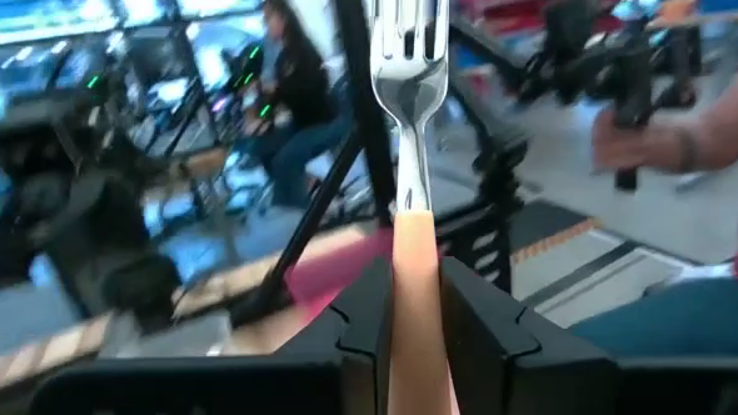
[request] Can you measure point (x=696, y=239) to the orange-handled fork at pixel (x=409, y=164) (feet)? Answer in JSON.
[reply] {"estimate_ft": 7.9}
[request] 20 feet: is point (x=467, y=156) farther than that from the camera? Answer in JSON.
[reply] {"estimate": false}
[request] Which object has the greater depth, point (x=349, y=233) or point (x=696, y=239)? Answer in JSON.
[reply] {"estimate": "point (x=696, y=239)"}
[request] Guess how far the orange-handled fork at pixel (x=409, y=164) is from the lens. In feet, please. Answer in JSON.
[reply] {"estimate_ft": 0.4}
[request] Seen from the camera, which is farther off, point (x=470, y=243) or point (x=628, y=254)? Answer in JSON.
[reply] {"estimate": "point (x=628, y=254)"}
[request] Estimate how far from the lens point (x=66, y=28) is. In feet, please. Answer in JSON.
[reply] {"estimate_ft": 11.1}
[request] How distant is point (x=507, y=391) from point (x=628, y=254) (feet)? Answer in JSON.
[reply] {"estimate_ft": 7.3}
